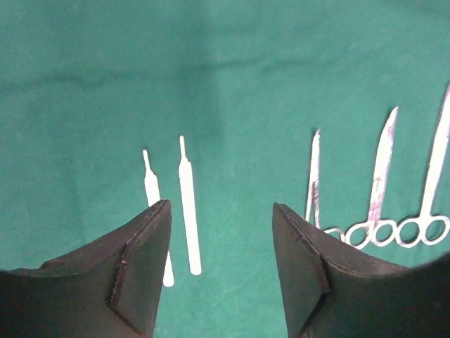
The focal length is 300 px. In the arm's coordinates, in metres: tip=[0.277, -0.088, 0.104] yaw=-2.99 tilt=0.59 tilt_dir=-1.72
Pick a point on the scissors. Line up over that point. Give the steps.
Scissors: at (425, 218)
Going straight down, the gripper lands at: (199, 159)
Offset right in the image ≈ 0.221 m
Offset up in the image ≈ -0.072 m
Image right, in the arm's axes = (cos(yaw), sin(yaw)) = (cos(-2.99), sin(-2.99)) = (-0.989, -0.151)
Image up, in the arm's axes = (-sin(yaw), cos(yaw)) = (0.151, -0.989)
Move = offset right · image right + offset up · image up = 0.221 · (-0.989, -0.151) + (-0.072) · (0.151, -0.989) = (-0.229, 0.038) m
Target = tip + move = (0.277, -0.088) + (-0.229, 0.038) = (0.048, -0.050) m
Length of the move = √((-0.229)² + 0.038²) = 0.232 m
Lined up already (within 0.02 m)? 0.232 ≥ 0.02, so no
